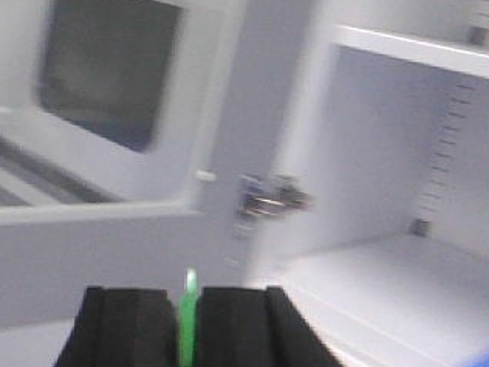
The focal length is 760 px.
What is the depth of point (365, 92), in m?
0.87
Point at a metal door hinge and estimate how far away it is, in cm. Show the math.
Location: (268, 197)
Opposite edges: (274, 217), (276, 176)
Size in the image = sqrt((276 - 274)**2 + (217 - 176)**2) = 41 px
Physical size ~ 3.9 cm
Depth = focal length * physical size / size in the image = 760 * 3.9 / 41 = 72.3 cm
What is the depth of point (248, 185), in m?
0.71
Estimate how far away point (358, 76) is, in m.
0.84
